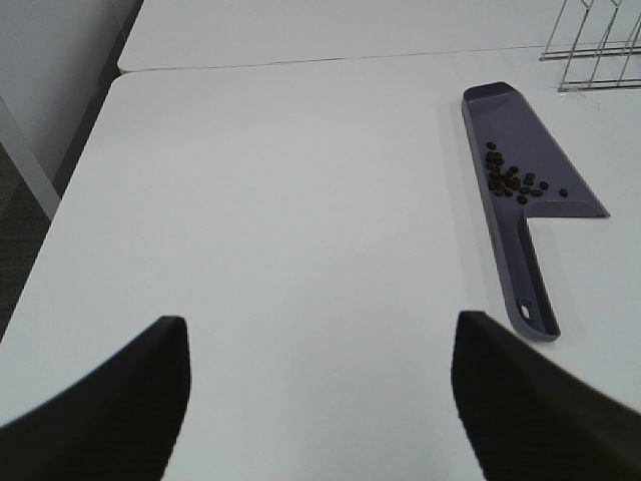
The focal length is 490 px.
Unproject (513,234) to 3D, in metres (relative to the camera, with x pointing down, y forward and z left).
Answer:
(0.015, 0.456, -0.179)

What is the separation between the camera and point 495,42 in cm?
67.3

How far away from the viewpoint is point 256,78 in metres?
0.646

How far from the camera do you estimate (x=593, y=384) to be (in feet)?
1.182

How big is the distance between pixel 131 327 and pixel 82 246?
0.113m

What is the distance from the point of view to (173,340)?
0.107 meters

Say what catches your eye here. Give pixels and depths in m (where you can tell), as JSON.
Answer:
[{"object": "grey-purple dustpan", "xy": [507, 114], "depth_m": 0.573}, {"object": "wire rack", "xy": [595, 48]}]

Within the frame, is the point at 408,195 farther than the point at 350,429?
Yes

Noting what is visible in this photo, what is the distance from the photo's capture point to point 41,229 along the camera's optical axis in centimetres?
151.6

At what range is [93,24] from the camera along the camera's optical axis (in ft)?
2.584

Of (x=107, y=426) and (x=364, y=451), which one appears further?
(x=364, y=451)

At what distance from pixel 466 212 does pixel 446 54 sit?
11.11 inches

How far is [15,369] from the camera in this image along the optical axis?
39.3cm

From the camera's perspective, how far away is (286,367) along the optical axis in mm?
381

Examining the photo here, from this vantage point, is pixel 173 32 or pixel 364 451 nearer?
pixel 364 451

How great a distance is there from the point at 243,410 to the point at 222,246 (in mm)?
158

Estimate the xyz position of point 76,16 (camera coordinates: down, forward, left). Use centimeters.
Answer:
(-29.8, 73.4, 35.6)

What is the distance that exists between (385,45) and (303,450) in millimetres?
534
